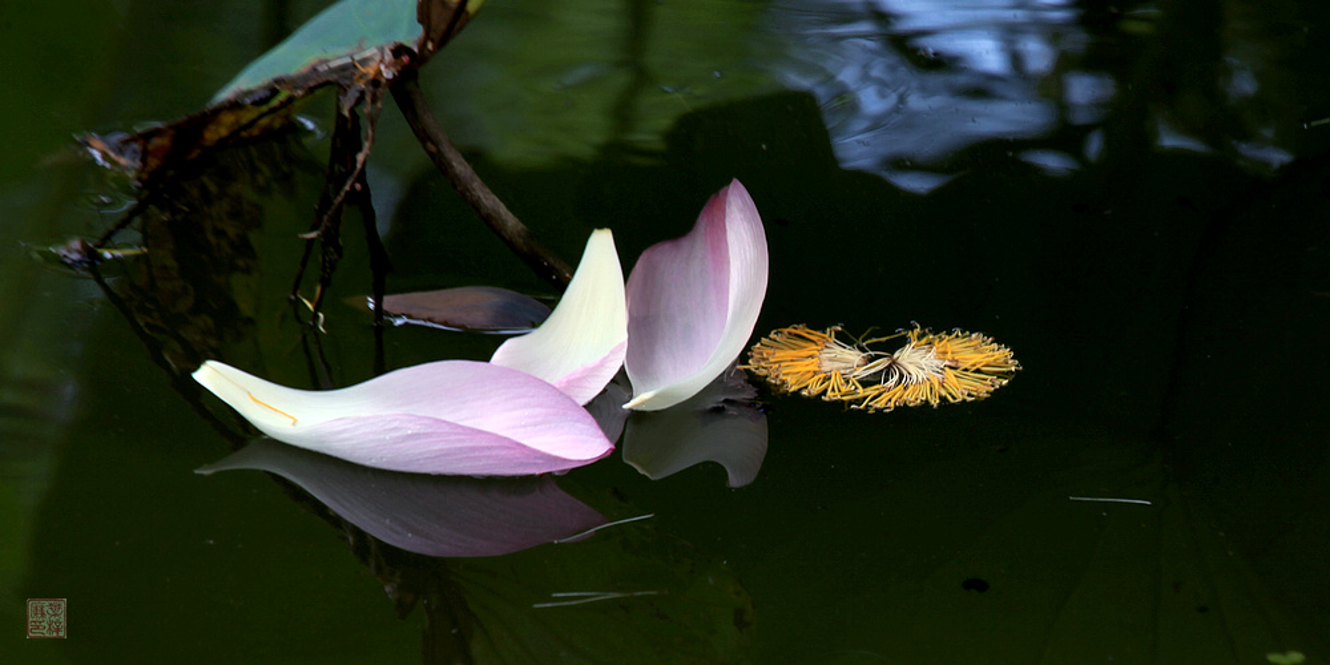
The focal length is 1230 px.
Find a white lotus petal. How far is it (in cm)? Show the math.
Location: (694, 302)
Endpoints: (644, 408), (748, 193)
Apparent span = √((748 − 644)² + (408 − 193)²) = 239 px
Actual span ≈ 6.7 cm
Depth = focal length × actual span / apparent span = 1230 × 6.7 / 239 = 34.5 cm
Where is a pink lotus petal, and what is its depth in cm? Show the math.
Location: (426, 420)
Endpoints: (194, 377), (609, 444)
Apparent span = √((609 − 194)² + (444 − 377)²) = 420 px
Actual span ≈ 10.3 cm
Depth = focal length × actual span / apparent span = 1230 × 10.3 / 420 = 30.2 cm
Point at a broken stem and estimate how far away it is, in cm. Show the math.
Location: (472, 182)
Endpoints: (393, 81), (560, 286)
Apparent span = √((560 − 393)² + (286 − 81)²) = 264 px
Actual span ≈ 7.6 cm
Depth = focal length × actual span / apparent span = 1230 × 7.6 / 264 = 35.4 cm
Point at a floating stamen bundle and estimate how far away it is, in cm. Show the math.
Location: (883, 370)
Endpoints: (748, 365), (1019, 367)
Apparent span = √((1019 − 748)² + (367 − 365)²) = 271 px
Actual span ≈ 7.9 cm
Depth = focal length × actual span / apparent span = 1230 × 7.9 / 271 = 35.9 cm
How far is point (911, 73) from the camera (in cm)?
50.9
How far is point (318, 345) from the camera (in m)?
0.373
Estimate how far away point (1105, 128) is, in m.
0.480
